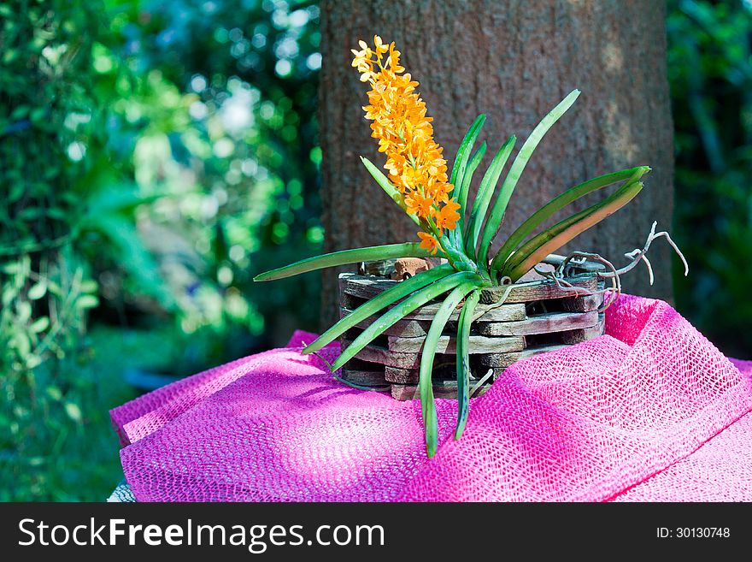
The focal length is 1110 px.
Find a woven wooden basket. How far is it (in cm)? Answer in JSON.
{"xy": [488, 334], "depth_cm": 90.3}
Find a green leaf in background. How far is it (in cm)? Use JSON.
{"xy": [560, 205], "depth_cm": 91.6}
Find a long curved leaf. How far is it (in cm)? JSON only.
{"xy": [517, 172], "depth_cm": 97.6}
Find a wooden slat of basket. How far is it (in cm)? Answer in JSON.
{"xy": [451, 344], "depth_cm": 90.0}
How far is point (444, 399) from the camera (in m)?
0.915
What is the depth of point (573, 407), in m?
0.858
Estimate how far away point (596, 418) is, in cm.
85.7
